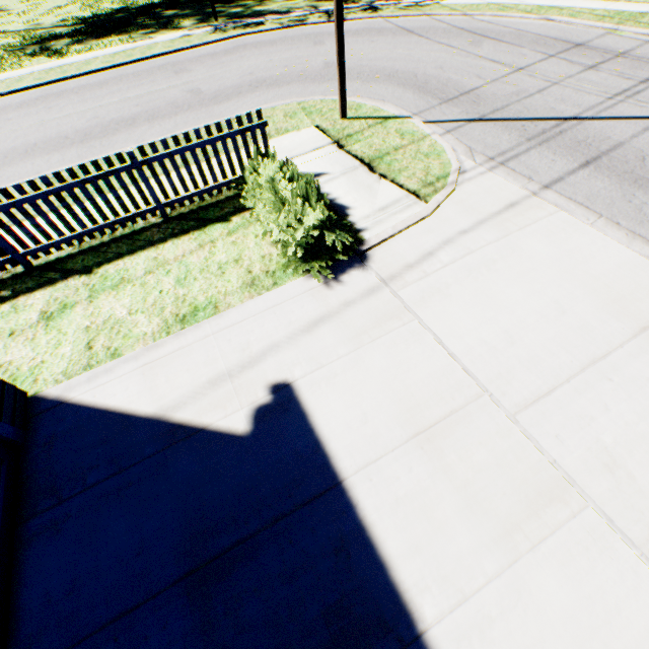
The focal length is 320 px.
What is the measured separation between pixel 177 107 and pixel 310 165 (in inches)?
243

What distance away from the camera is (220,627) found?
2674 millimetres

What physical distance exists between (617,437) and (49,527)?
5.73 m

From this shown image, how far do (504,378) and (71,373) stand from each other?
5502 millimetres

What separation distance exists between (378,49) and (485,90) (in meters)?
5.20

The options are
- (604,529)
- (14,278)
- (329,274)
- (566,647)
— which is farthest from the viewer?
(14,278)

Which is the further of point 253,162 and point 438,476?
point 253,162

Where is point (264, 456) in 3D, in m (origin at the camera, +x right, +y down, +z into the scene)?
(-0.64, 1.41, 3.46)

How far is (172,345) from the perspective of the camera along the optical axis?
176 inches

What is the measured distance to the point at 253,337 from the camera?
4.43m

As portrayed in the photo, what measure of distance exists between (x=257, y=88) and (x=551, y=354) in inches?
441

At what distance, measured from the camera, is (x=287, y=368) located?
4.08 m

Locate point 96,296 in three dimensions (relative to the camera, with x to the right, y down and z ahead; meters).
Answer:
(-3.67, -0.45, 5.23)

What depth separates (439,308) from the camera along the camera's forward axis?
4398mm

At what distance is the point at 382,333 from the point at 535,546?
2.55 m

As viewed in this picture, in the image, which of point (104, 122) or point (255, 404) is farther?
point (104, 122)

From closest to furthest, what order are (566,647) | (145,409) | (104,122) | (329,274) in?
(566,647)
(145,409)
(329,274)
(104,122)

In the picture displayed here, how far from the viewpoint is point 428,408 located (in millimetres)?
3605

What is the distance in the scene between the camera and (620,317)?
3980 millimetres

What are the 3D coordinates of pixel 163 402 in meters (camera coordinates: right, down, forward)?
(-1.96, 0.95, 3.97)

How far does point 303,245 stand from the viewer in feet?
15.7

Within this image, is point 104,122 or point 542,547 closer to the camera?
point 542,547

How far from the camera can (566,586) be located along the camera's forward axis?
8.59 ft
